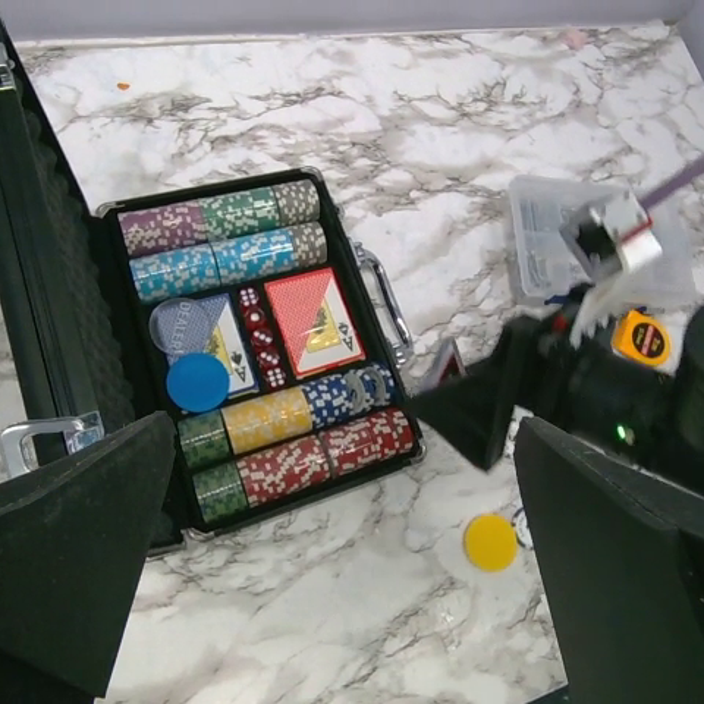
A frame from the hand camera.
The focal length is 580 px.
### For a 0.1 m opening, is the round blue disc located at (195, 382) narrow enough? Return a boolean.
True

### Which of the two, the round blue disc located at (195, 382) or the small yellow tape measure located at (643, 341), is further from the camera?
Of the round blue disc located at (195, 382) and the small yellow tape measure located at (643, 341), the one with the larger depth is the small yellow tape measure.

